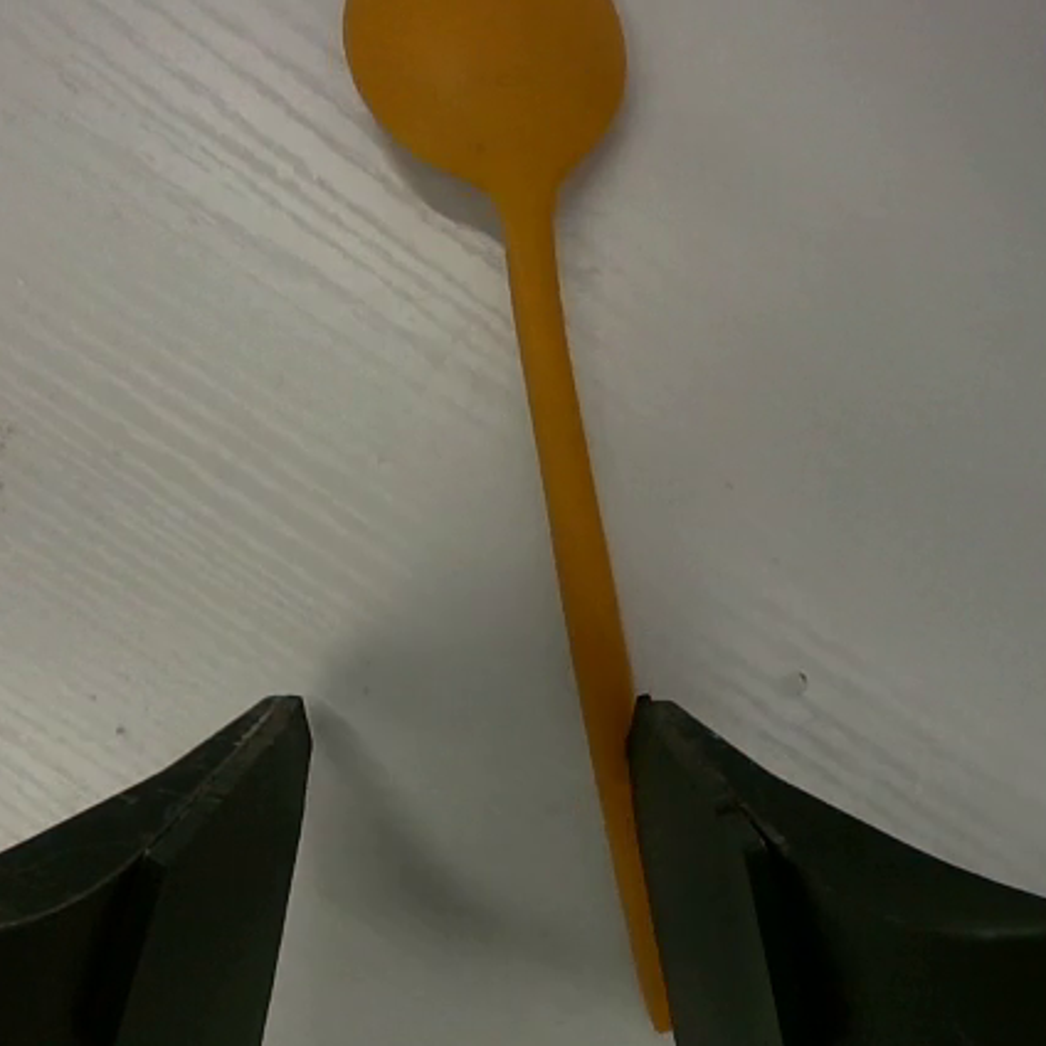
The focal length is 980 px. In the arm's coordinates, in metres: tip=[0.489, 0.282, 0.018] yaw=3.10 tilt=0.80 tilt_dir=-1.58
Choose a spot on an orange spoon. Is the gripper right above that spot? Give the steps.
Orange spoon: pixel (497, 87)
Where the gripper would land: (465, 709)
Error right in the image ≈ 0.005 m
Error up in the image ≈ 0.093 m
Image right, in the arm's axes = (cos(yaw), sin(yaw)) = (cos(3.10), sin(3.10)) = (-0.999, 0.042)
Image up, in the arm's axes = (-sin(yaw), cos(yaw)) = (-0.042, -0.999)
Move = error right · image right + error up · image up = 0.005 · (-0.999, 0.042) + 0.093 · (-0.042, -0.999) = (-0.009, -0.093) m
New position = tip + move = (0.489, 0.282) + (-0.009, -0.093) = (0.480, 0.189) m
Length of the move = √((-0.009)² + (-0.093)²) = 0.093 m
Lined up (within 0.02 m)? 0.093 ≥ 0.02, so no
